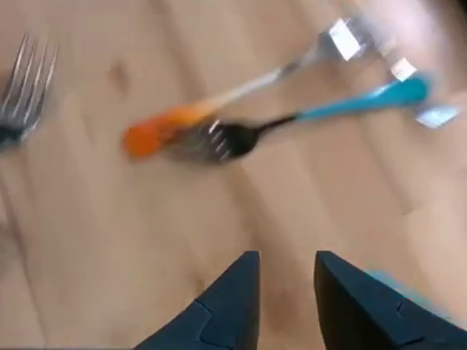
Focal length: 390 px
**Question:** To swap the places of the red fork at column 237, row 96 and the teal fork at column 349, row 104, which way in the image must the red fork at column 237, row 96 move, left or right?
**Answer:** right

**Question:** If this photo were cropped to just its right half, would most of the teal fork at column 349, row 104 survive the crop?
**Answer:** yes

